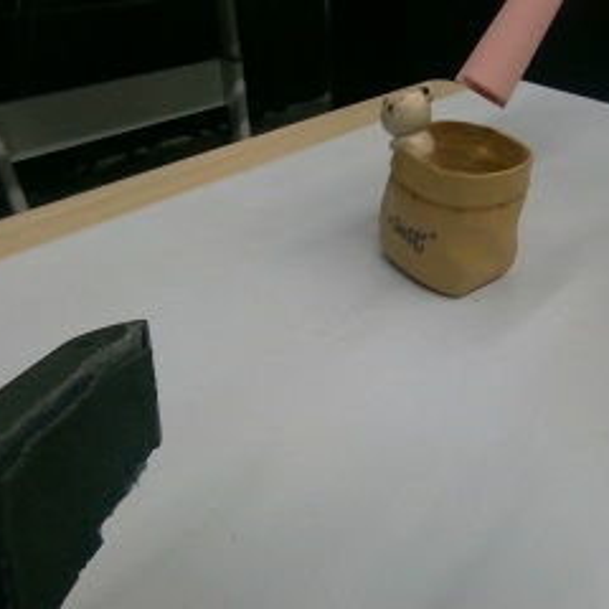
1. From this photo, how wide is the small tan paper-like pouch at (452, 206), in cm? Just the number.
7.6
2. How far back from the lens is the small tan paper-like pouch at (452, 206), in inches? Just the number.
11.2
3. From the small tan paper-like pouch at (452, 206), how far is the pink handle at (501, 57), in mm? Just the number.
85
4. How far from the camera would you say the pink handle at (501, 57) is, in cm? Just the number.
29.0
